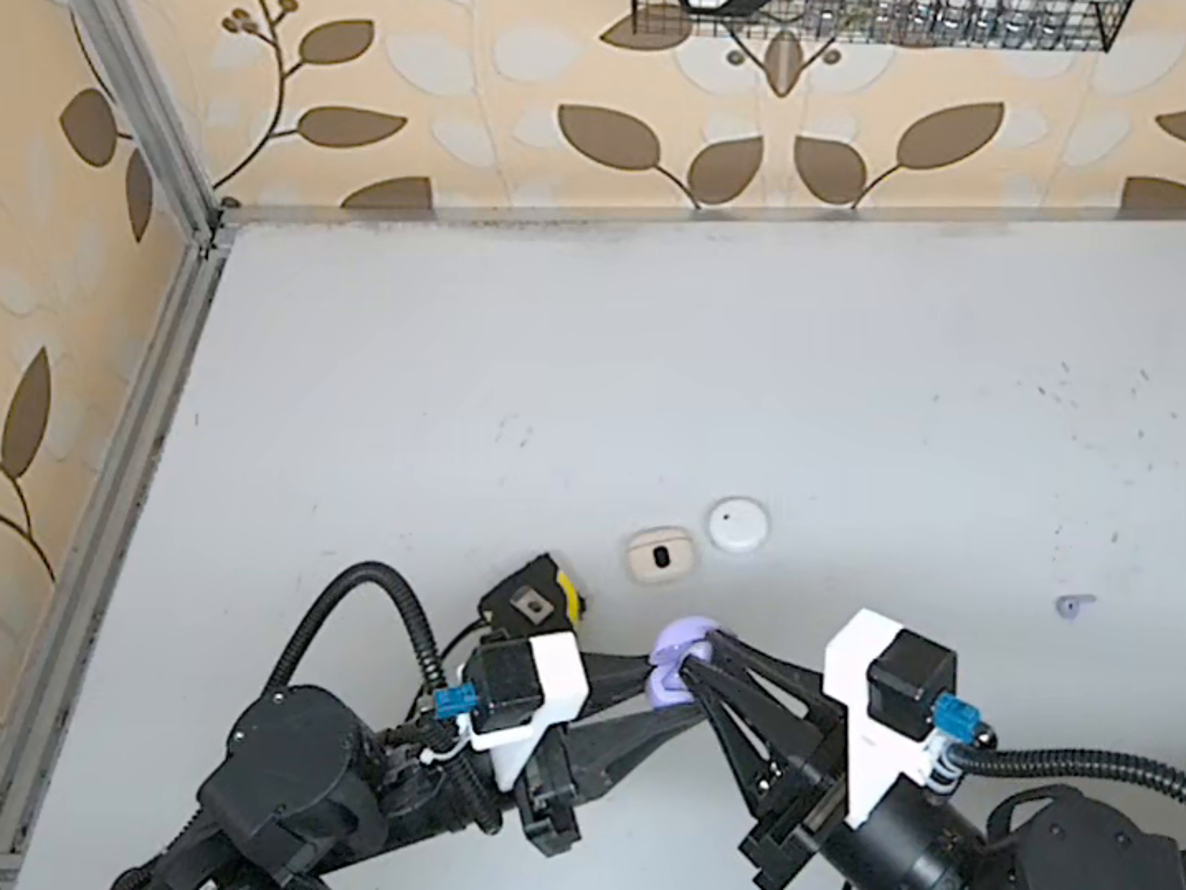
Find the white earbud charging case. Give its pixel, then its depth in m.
(739, 524), 0.984 m
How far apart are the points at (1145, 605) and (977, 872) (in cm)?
48.6
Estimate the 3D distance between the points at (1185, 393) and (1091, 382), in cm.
8.4
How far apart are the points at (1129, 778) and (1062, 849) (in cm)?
5.7
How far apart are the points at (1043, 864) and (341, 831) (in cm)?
30.5
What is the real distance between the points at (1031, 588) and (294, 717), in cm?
62.4
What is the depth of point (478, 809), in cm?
54.3
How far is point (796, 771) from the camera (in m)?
0.529
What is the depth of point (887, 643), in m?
0.497
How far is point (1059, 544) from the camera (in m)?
0.987
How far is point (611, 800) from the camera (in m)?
0.624
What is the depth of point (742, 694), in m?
0.559
